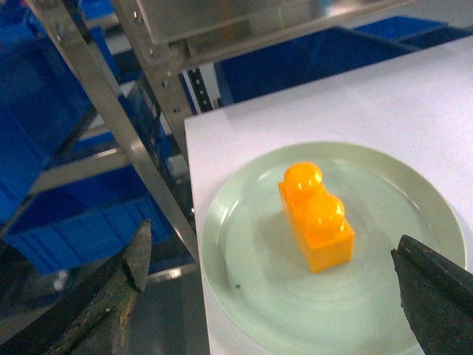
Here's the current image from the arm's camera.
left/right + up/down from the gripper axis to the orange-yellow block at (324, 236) Right 4.4 centimeters, down 5.5 centimeters.
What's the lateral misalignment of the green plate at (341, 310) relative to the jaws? Right 5.7 centimeters.
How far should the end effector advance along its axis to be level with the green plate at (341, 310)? About 5.2 centimeters.
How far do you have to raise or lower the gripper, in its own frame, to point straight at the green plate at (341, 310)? Down 10.2 centimeters.
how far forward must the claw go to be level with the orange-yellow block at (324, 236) About 7.1 centimeters.
